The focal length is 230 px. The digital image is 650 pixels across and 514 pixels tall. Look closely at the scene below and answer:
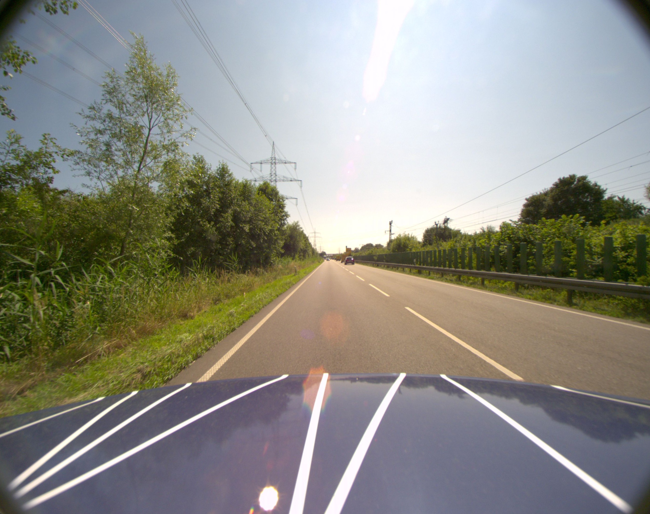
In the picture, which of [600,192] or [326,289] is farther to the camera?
[600,192]

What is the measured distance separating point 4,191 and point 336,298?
349 inches

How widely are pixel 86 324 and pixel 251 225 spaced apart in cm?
1321

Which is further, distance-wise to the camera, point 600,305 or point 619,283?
point 600,305

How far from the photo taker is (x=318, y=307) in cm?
773

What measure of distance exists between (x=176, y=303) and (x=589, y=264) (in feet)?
48.6

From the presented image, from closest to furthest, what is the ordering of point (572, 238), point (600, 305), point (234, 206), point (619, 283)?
point (619, 283)
point (600, 305)
point (572, 238)
point (234, 206)

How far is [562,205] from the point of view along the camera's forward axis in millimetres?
38049

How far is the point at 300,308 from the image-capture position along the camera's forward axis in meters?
7.67

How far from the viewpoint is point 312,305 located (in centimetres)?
804

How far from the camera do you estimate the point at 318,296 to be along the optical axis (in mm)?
9946

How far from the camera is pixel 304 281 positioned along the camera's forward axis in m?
16.2

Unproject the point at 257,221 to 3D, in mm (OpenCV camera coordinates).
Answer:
(-5907, -3199, 19521)

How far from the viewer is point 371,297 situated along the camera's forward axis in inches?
358

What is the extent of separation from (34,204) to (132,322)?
12.6 ft

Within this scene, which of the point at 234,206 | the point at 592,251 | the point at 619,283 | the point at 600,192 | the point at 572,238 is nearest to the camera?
the point at 619,283

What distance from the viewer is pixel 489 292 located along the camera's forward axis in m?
9.39

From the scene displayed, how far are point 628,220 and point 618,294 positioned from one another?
36778 millimetres

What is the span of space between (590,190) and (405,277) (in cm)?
4257

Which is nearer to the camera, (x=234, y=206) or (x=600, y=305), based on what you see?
(x=600, y=305)

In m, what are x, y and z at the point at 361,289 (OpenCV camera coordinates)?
(1.77, 1.49, 11.29)

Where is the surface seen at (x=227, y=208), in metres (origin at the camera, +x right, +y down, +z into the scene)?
(-6.23, -3.24, 14.41)

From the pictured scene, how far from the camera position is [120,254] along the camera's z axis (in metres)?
9.18
